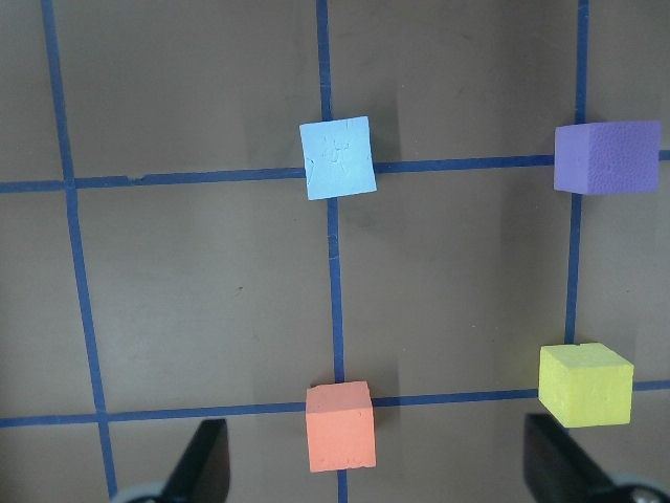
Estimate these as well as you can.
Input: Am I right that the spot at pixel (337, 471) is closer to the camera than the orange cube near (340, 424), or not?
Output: no
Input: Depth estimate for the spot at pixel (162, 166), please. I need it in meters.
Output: 0.454 m.
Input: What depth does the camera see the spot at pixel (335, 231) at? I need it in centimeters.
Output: Its depth is about 47.1 cm.
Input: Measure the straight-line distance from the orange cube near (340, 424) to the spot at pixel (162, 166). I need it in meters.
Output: They're about 0.292 m apart.
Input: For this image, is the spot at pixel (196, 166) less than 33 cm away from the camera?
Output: no
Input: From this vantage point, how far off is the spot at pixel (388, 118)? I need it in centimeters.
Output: Estimated at 45.3 cm.
